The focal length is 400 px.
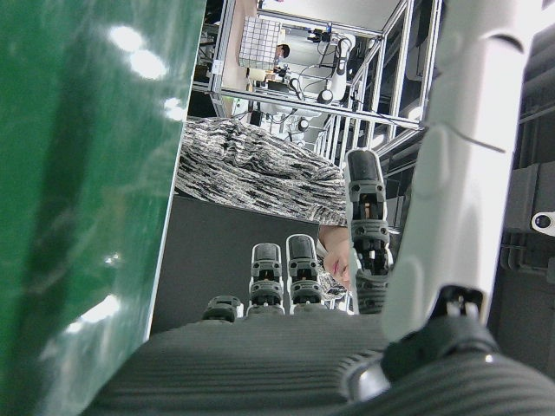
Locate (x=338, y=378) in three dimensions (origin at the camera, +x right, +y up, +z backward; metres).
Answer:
(0.011, -0.031, -0.074)

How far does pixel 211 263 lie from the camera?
717 millimetres

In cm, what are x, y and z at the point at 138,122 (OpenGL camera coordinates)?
(-5.2, 3.3, -14.9)

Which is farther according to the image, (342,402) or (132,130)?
(132,130)

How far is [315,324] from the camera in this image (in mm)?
95

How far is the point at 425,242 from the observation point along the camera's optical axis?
7.1cm

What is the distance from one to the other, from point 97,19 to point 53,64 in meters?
0.024

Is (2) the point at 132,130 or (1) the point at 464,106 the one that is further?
(2) the point at 132,130

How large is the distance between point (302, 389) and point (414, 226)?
0.035 m

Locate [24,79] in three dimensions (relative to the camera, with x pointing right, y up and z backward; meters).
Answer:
(-0.047, 0.024, -0.074)

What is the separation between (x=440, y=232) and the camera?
6.9 centimetres

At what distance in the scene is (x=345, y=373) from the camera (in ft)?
0.247

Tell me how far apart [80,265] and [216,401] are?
0.229 ft

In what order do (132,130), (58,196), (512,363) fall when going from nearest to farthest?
(512,363) → (58,196) → (132,130)

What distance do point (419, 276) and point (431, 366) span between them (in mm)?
15

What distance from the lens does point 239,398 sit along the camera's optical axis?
7.0 cm

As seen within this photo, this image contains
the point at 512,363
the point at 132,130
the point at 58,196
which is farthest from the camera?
the point at 132,130

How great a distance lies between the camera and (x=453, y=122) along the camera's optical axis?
69mm

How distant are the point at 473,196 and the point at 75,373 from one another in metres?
0.127

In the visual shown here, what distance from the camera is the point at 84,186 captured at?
0.111 metres

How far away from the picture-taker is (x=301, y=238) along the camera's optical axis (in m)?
0.257

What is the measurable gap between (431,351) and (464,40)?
5.4cm

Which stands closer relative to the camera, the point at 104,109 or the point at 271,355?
the point at 271,355
